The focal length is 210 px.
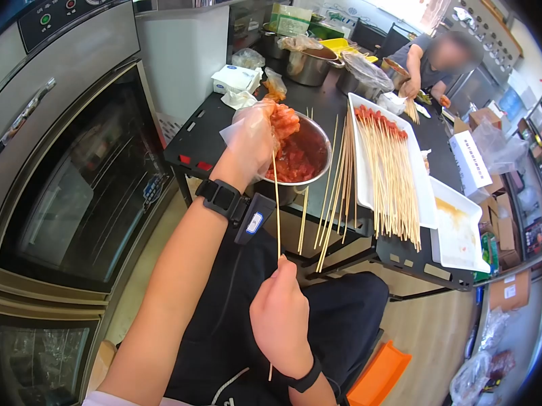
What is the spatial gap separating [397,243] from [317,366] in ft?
1.050

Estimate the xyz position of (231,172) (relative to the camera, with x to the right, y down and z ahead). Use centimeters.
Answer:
(-4.6, -3.6, 23.9)

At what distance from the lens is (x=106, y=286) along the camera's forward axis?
1.665ft

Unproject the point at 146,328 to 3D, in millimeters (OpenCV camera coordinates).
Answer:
(-125, 130, 157)

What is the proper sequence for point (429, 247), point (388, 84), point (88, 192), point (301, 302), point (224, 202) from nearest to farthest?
point (301, 302) → point (224, 202) → point (88, 192) → point (429, 247) → point (388, 84)

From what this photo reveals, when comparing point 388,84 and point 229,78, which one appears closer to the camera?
point 229,78

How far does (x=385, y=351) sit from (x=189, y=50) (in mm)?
1244

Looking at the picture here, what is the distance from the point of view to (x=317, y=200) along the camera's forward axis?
40.8 cm

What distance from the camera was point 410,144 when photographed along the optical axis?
1.694 feet

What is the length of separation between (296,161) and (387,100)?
0.505 metres

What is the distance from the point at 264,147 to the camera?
266mm

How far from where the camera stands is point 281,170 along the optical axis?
34.6 centimetres

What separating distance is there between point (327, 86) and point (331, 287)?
63.2 cm

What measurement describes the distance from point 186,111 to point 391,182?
0.572 metres

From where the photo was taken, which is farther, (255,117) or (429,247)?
(429,247)

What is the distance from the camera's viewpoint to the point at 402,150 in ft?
1.678

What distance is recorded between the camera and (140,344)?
5.61 inches

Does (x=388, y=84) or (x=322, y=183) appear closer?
(x=322, y=183)

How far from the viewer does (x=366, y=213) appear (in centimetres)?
41.7

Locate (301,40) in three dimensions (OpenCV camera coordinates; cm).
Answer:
(9.6, -46.1, 45.7)

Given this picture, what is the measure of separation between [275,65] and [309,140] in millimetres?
500

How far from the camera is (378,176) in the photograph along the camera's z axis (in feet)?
1.425

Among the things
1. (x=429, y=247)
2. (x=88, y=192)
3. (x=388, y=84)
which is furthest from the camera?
(x=388, y=84)
